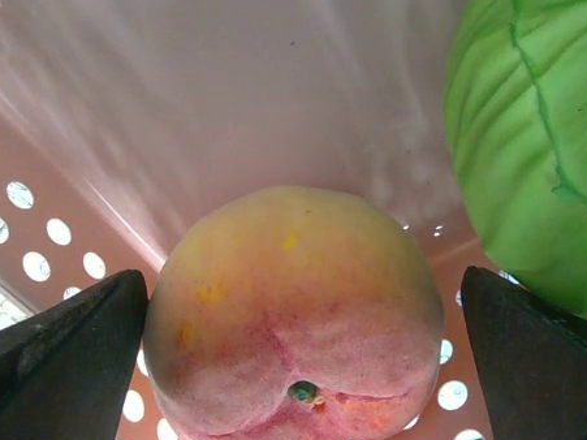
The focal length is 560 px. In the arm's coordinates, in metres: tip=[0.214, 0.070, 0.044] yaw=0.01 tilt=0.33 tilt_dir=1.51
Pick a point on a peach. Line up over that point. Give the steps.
Peach: at (298, 322)
Spot straight below the gripper: (303, 281)
Error right in the picture ≈ -0.001 m
Error up in the picture ≈ 0.008 m (measured parallel to the ground, though from here the point appears below the landing spot)
Picture right, in the arm's axes = (cos(yaw), sin(yaw)) = (cos(0.01), sin(0.01)) = (1.000, 0.010)
Picture up, in the arm's axes = (-sin(yaw), cos(yaw)) = (-0.010, 1.000)
Move = error right · picture right + error up · picture up = -0.001 · (1.000, 0.010) + 0.008 · (-0.010, 1.000) = (-0.001, 0.008) m
New position = tip + move = (0.214, 0.070) + (-0.001, 0.008) = (0.213, 0.078) m
Distance to move = √((-0.001)² + 0.008²) = 0.008 m
Already lined up (within 0.02 m)? 0.008 < 0.02, so yes
